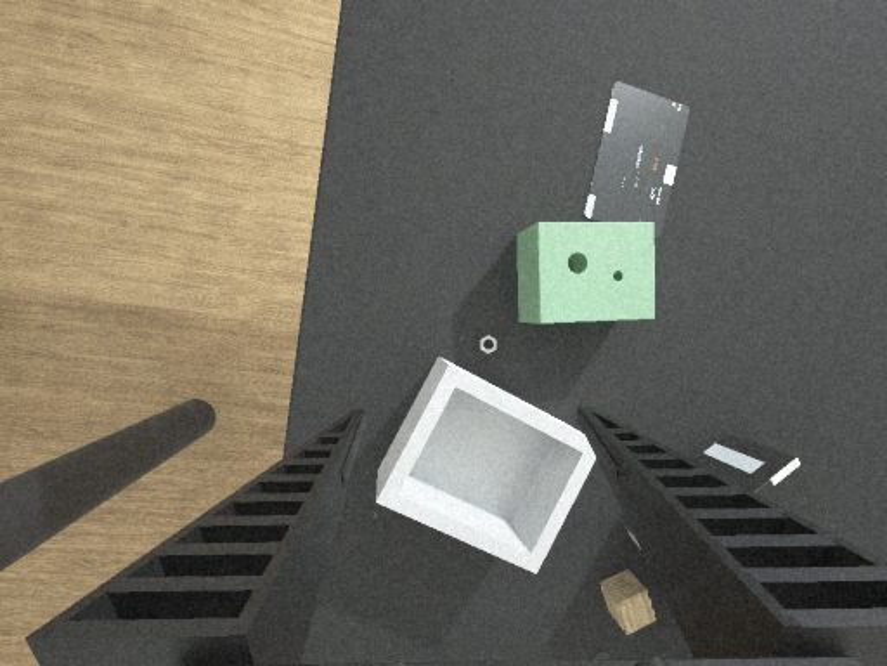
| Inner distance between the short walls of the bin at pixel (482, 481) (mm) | 79 |
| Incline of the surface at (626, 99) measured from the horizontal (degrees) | 0 |
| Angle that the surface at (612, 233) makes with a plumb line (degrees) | 90 |
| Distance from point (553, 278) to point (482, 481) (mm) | 125 |
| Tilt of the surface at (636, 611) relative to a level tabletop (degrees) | 0 |
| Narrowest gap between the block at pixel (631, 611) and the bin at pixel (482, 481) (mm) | 71 |
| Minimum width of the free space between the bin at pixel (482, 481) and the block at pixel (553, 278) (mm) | 42 |
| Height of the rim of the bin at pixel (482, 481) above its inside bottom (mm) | 31 |
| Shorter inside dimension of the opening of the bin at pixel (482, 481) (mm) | 60 |
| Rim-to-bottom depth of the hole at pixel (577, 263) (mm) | 16 |
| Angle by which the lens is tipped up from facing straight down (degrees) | 9 |
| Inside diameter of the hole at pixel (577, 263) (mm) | 11 |
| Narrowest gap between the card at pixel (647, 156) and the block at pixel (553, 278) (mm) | 4 |
